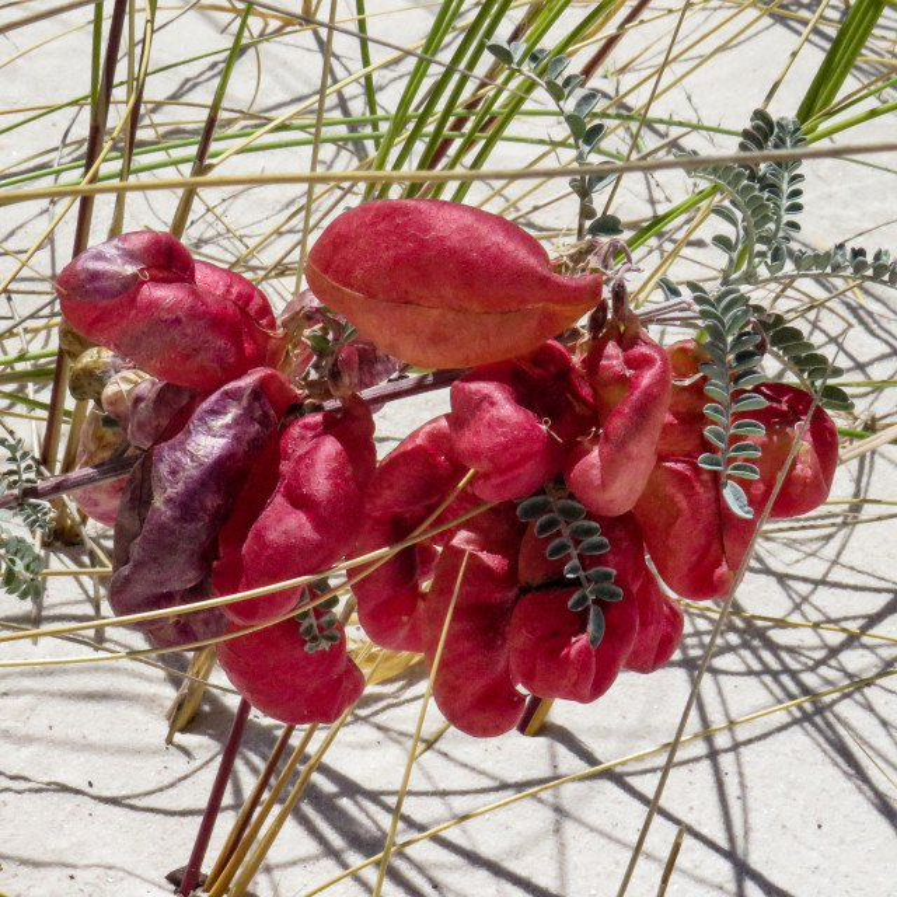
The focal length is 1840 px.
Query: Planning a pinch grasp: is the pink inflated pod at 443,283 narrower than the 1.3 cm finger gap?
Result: no
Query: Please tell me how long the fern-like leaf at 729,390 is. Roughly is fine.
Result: 4 cm
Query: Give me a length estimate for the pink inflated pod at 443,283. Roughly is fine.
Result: 5 cm
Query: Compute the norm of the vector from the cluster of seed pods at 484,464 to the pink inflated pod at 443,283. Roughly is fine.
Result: 3 cm
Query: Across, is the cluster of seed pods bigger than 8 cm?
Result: yes
